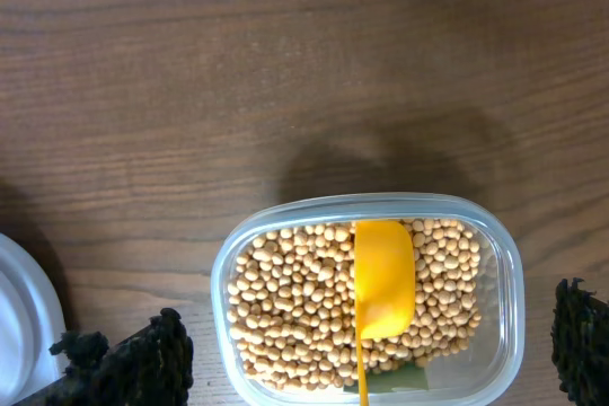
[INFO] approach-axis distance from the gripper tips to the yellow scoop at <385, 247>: 10 centimetres
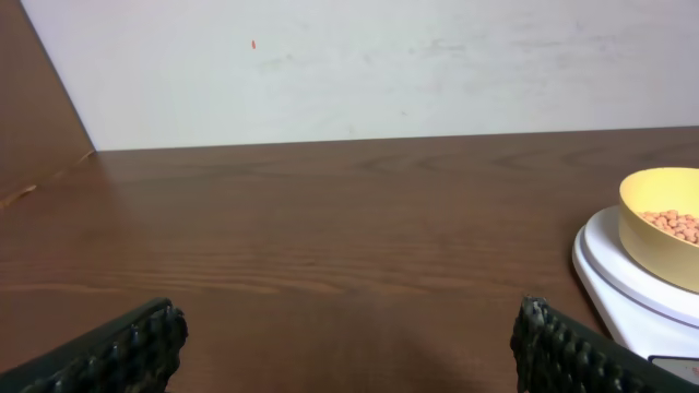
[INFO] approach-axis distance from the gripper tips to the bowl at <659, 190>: 20 centimetres
